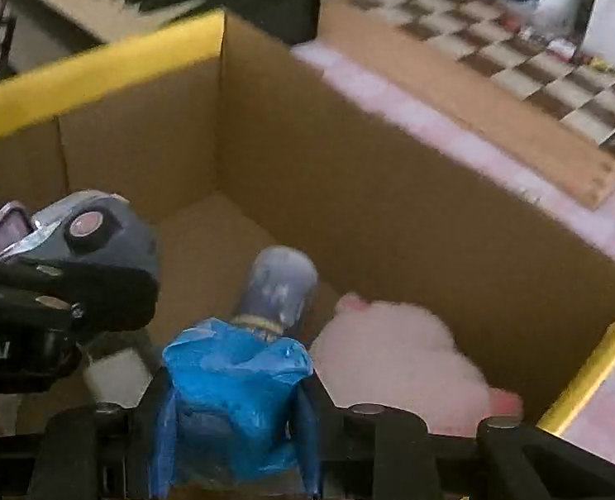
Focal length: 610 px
Compute the depth of the point at (x=107, y=283) in camera coordinates. [cm]
Answer:
The depth is 16.5 cm.
How much is the distance from the point at (x=106, y=102) to the point at (x=25, y=16) (cm)?
Answer:
Close to 42.4 cm.
Is the point at (x=25, y=16) more in the foreground than the point at (x=398, y=202)?
Answer:
nope
How much further away from here is the point at (x=532, y=159) than the point at (x=106, y=102) (cm)?
Answer:
Close to 14.7 cm.
Judging from the image, how far is the point at (x=270, y=402) from the point at (x=324, y=3) (cm)?
Answer:
That's roughly 45.2 cm.
Distance, the point at (x=398, y=202) to the point at (x=532, y=159) (cm)?
Answer:
Best guess: 20.7 cm.
